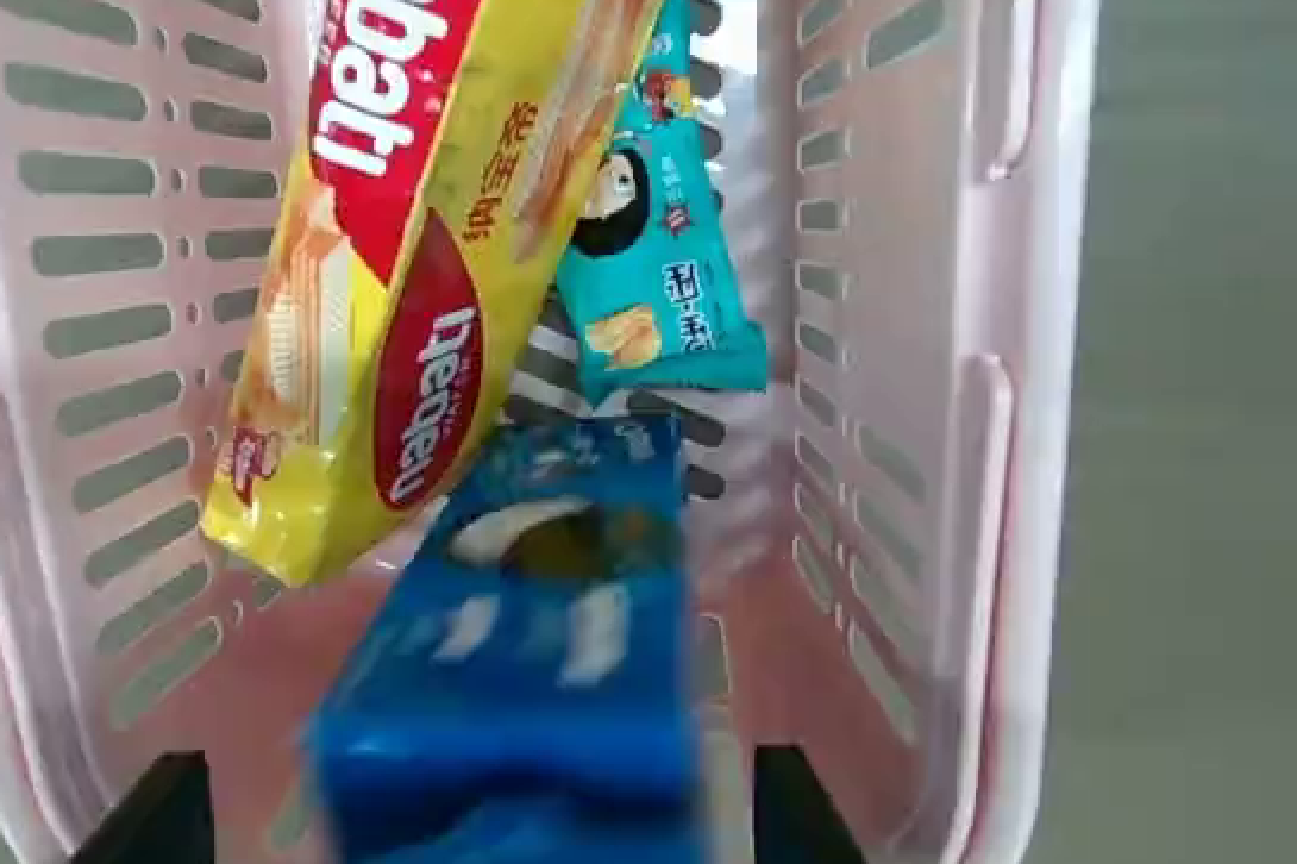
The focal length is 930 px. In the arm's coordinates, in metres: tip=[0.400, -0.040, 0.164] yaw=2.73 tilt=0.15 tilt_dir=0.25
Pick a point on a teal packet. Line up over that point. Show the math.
Teal packet: at (646, 272)
Spot straight below the gripper: (490, 752)
Error right in the image: about 0.024 m
Error up in the image: about 0.075 m
Image right, in the arm's axes = (cos(yaw), sin(yaw)) = (cos(2.73), sin(2.73)) = (-0.916, 0.400)
Image up, in the arm's axes = (-sin(yaw), cos(yaw)) = (-0.400, -0.916)
Move = error right * image right + error up * image up = 0.024 * (-0.916, 0.400) + 0.075 * (-0.400, -0.916) = (-0.052, -0.059) m
Goal = tip + move = (0.400, -0.040) + (-0.052, -0.059) = (0.348, -0.099) m
Length of the move = sqrt((-0.052)^2 + (-0.059)^2) = 0.079 m
Already lined up (within 0.02 m)? 0.079 >= 0.02, so no
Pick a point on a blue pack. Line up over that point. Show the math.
Blue pack: at (503, 736)
Spot straight below the gripper: (490, 752)
Error right in the image: about 0.005 m
Error up in the image: about 0.013 m
Image right, in the arm's axes = (cos(yaw), sin(yaw)) = (cos(2.73), sin(2.73)) = (-0.916, 0.400)
Image up, in the arm's axes = (-sin(yaw), cos(yaw)) = (-0.400, -0.916)
Move = error right * image right + error up * image up = 0.005 * (-0.916, 0.400) + 0.013 * (-0.400, -0.916) = (-0.010, -0.010) m
Goal = tip + move = (0.400, -0.040) + (-0.010, -0.010) = (0.390, -0.050) m
Length of the move = sqrt((-0.010)^2 + (-0.010)^2) = 0.014 m
Already lined up (within 0.02 m)? 0.014 < 0.02, so yes
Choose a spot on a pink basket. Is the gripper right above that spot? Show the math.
Pink basket: at (70, 34)
Spot straight below the gripper: (490, 752)
Error right in the image: about -0.096 m
Error up in the image: about 0.128 m
Image right, in the arm's axes = (cos(yaw), sin(yaw)) = (cos(2.73), sin(2.73)) = (-0.916, 0.400)
Image up, in the arm's axes = (-sin(yaw), cos(yaw)) = (-0.400, -0.916)
Move = error right * image right + error up * image up = -0.096 * (-0.916, 0.400) + 0.128 * (-0.400, -0.916) = (0.037, -0.156) m
Goal = tip + move = (0.400, -0.040) + (0.037, -0.156) = (0.437, -0.196) m
Length of the move = sqrt(0.037^2 + (-0.156)^2) = 0.160 m
Lined up (within 0.02 m)? 0.160 >= 0.02, so no
